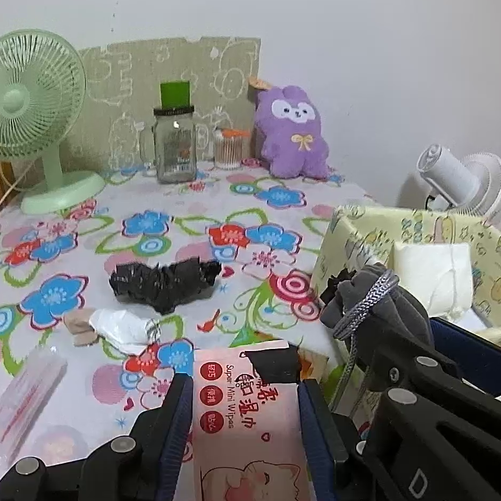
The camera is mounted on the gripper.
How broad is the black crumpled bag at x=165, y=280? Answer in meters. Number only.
0.05

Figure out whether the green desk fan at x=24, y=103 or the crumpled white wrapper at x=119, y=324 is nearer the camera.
crumpled white wrapper

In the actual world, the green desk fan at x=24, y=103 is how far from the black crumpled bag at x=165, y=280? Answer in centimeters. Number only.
35

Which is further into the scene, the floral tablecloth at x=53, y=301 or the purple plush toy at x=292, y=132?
purple plush toy

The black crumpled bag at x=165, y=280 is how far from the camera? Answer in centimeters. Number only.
30

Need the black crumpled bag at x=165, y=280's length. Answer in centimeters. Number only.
10

